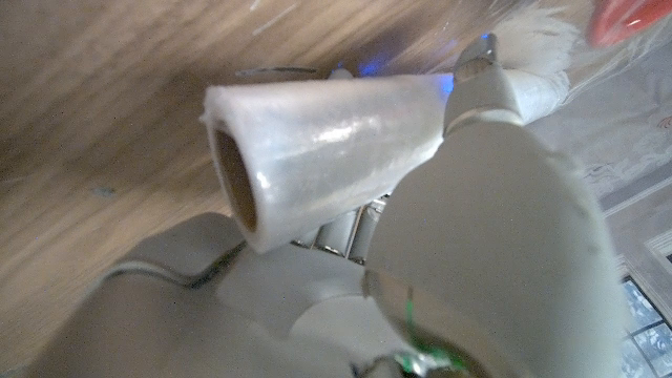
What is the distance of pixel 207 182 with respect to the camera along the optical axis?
0.140 metres

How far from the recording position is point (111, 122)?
0.086 m

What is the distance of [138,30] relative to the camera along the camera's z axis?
69mm

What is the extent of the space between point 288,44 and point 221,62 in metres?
0.027

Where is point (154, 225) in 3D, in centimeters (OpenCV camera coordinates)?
(-11.9, 1.7, 15.0)

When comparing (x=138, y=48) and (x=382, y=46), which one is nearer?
(x=138, y=48)

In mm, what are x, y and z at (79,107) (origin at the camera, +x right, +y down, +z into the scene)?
(-86, -27, 77)

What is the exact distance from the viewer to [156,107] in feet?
0.295

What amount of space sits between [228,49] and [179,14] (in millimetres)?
17

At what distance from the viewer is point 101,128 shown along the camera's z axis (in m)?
0.086

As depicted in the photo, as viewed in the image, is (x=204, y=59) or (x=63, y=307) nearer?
(x=204, y=59)

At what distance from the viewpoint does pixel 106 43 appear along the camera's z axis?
68 mm

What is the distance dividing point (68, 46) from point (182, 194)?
84 mm

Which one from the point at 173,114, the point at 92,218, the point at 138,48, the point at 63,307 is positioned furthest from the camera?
the point at 63,307

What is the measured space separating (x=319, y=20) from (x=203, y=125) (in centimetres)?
6.6

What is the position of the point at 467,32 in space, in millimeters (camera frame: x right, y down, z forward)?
(80, -96, 146)

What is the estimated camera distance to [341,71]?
11.5 centimetres

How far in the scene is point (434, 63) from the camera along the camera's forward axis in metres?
0.155

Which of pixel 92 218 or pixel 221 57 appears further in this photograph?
pixel 92 218

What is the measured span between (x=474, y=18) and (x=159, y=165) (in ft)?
0.617

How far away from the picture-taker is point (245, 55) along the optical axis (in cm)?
9.0

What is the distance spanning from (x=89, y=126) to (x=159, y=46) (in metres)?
0.039

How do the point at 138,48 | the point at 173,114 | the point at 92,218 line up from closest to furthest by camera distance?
1. the point at 138,48
2. the point at 173,114
3. the point at 92,218
